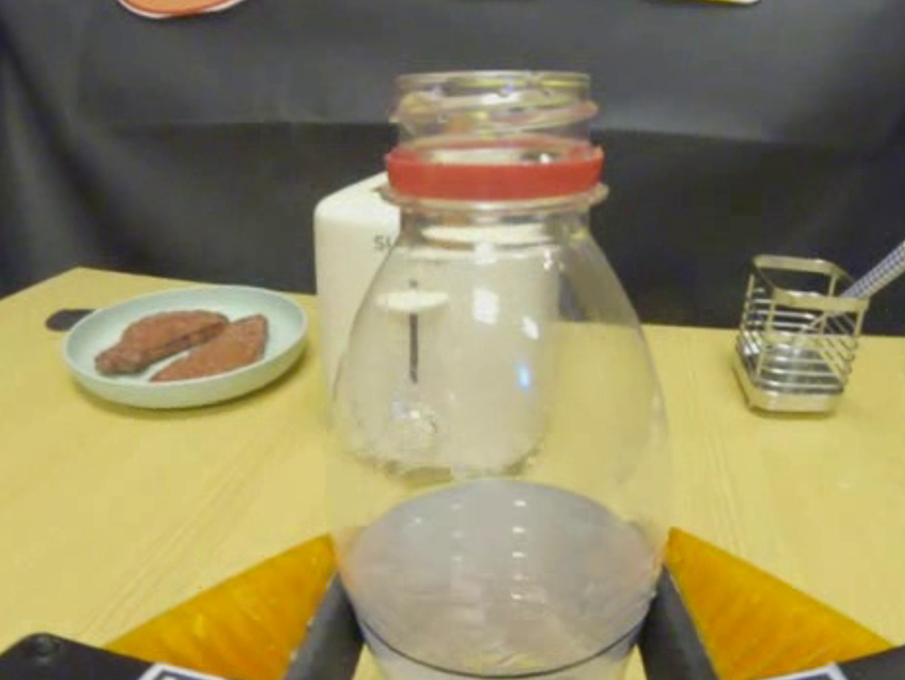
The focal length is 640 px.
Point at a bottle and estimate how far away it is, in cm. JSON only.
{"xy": [494, 405], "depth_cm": 8.9}
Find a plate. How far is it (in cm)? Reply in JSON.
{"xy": [133, 391], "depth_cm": 37.4}
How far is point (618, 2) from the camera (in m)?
0.56
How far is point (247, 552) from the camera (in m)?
0.27
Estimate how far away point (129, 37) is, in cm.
63.3
